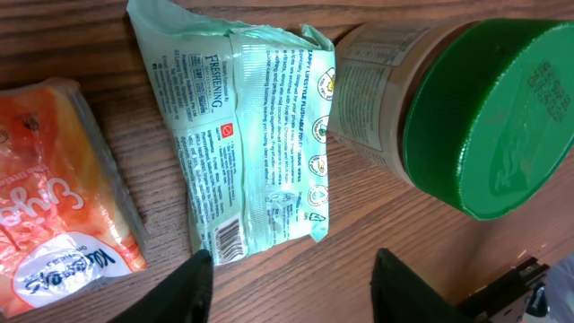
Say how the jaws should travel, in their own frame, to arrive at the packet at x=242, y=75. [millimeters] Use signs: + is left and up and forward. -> 15, 54, 36
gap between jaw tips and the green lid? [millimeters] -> 75
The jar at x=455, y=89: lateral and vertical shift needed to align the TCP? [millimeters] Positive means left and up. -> -50, 54
